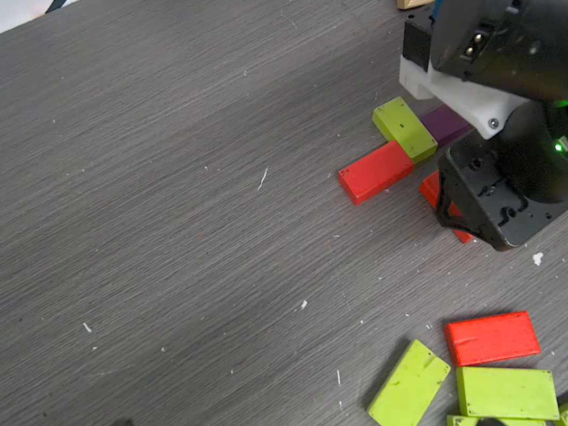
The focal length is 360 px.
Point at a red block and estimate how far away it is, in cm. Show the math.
Position in the image: (496, 338)
Opposite edges: (449, 346), (534, 331)
Size in the image = √((534 - 449)² + (346 - 331)²) = 86 px
Physical size ≈ 6.1 cm
Depth = focal length · physical size / size in the image = 360 · 6.1 / 86 = 25.5 cm
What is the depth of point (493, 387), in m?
0.24
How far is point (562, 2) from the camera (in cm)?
10.4
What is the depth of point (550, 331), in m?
0.26
